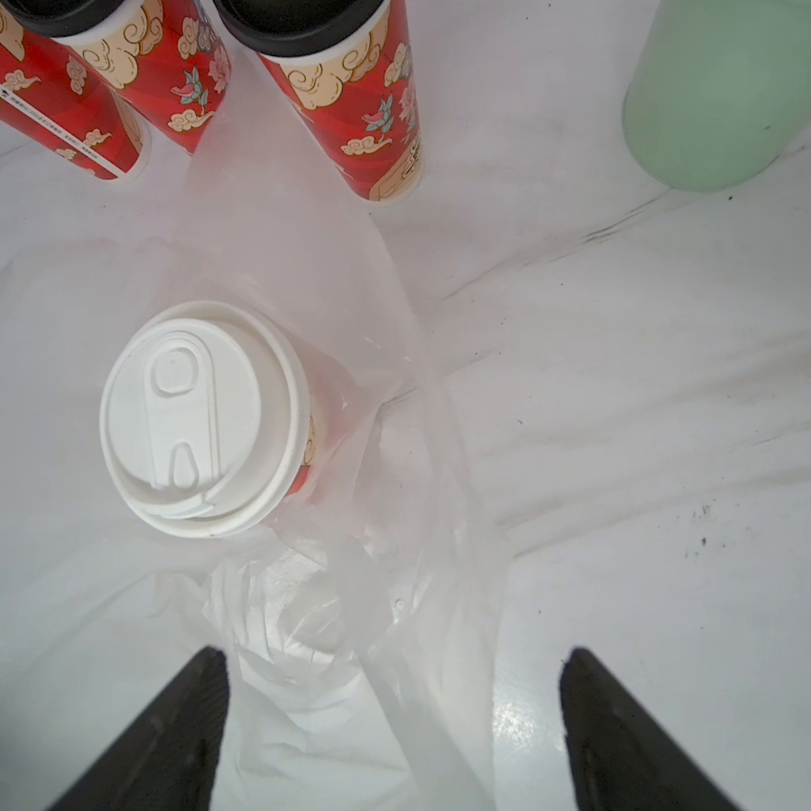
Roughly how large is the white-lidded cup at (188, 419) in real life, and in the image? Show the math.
True span: about 8.4 cm
Edge pixels: (99, 419), (311, 419)
Span in the image = 311 - 99 = 212 px
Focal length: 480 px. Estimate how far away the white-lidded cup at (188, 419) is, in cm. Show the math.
Distance = focal length * true span / span in the image = 480 * 8.4 / 212 = 19.0 cm
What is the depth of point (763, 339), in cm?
30.1
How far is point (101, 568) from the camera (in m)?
0.386
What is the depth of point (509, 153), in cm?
34.5
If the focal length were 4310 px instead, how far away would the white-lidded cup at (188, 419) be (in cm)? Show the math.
Distance = focal length * true span / span in the image = 4310 * 8.4 / 212 = 170.8 cm
